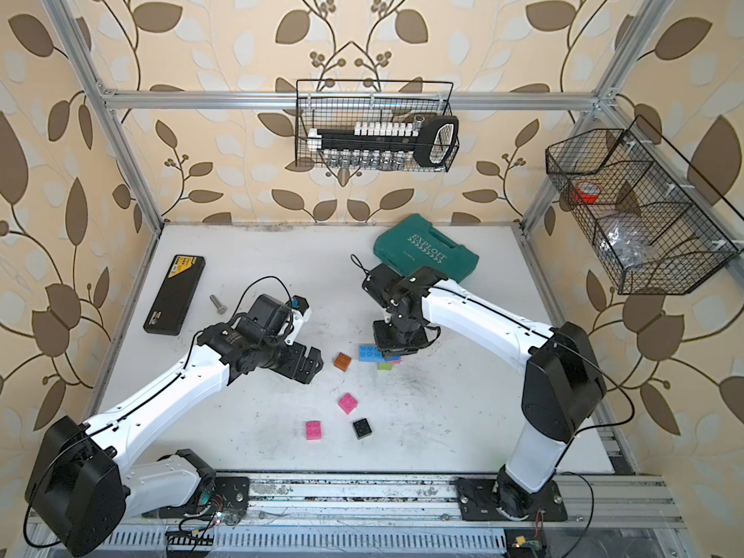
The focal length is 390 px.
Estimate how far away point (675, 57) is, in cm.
75.0
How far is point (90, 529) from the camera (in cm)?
40.0
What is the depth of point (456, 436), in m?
0.840
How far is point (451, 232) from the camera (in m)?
1.212
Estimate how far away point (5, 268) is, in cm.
67.8
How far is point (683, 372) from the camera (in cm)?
73.3
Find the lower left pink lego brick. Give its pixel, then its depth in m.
(314, 429), 0.825 m
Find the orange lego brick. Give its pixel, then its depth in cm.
(342, 361), 93.0 cm
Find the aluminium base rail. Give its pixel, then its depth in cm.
(274, 496), 76.5 cm
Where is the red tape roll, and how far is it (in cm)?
(587, 193), 81.6 cm
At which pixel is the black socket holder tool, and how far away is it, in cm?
(432, 141), 84.9 cm
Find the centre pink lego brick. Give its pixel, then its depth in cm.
(347, 403), 87.0 cm
